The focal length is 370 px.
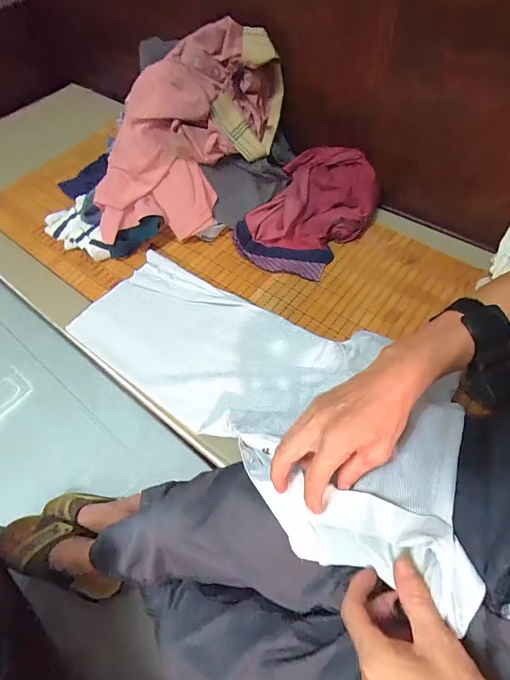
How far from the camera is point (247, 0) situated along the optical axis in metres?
0.61

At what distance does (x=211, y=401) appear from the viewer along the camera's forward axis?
1.784ft

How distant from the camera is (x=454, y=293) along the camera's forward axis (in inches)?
24.46

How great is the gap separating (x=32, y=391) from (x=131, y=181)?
0.70 m

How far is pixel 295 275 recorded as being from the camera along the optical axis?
66.8 cm

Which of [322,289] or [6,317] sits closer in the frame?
[322,289]

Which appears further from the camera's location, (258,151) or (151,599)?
(258,151)

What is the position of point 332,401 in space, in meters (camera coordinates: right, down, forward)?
(0.073, 0.058, 0.346)

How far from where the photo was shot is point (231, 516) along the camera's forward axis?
40.1 cm

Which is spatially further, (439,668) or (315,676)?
(315,676)

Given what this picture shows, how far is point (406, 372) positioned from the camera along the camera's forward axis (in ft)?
1.11

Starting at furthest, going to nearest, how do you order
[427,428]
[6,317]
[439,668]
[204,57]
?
[6,317], [204,57], [427,428], [439,668]

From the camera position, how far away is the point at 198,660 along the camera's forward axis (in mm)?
410

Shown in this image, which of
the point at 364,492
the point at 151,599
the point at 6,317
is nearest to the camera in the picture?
the point at 364,492

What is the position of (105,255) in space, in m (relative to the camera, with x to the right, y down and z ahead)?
(-0.286, -0.161, 0.701)

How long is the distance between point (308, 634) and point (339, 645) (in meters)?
0.04

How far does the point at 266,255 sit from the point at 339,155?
240 mm

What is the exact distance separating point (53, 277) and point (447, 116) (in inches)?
30.32

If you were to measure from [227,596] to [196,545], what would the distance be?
0.339 feet

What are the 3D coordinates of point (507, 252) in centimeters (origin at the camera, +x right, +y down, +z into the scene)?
(38.1, -13.1, 55.3)

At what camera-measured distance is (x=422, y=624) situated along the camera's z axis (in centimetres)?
26.1

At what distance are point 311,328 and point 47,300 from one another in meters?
0.47

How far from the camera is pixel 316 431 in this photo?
0.34 m
